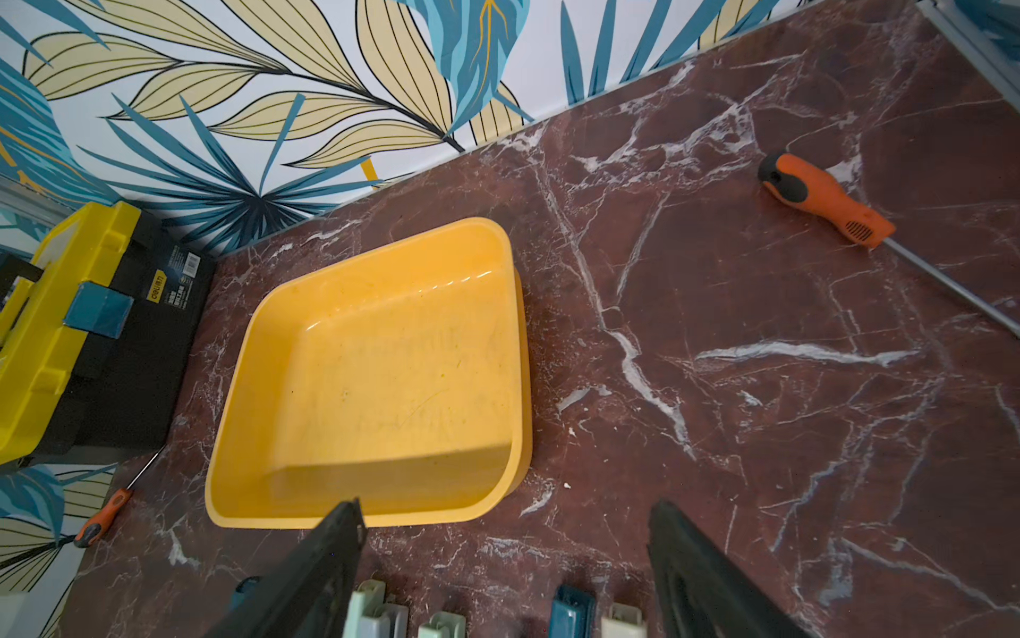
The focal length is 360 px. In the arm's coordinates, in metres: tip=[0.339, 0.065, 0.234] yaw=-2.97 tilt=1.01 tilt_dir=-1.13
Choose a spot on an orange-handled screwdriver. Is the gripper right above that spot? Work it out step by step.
Orange-handled screwdriver: at (822, 201)
Going straight down, the gripper lands at: (615, 519)
Offset right in the image ≈ 0.189 m
Offset up in the image ≈ 0.205 m
Image right, in the arm's axes = (cos(yaw), sin(yaw)) = (cos(-2.97), sin(-2.97)) = (-0.985, -0.171)
Image up, in the arm's axes = (-sin(yaw), cos(yaw)) = (0.171, -0.985)
Move = offset right · image right + offset up · image up = 0.189 · (-0.985, -0.171) + 0.205 · (0.171, -0.985) = (-0.151, -0.234) m
Target = tip + move = (0.339, 0.065) + (-0.151, -0.234) = (0.188, -0.169) m
Distance to move = √((-0.151)² + (-0.234)²) = 0.278 m
Lined up (within 0.02 m)? 0.278 ≥ 0.02, so no
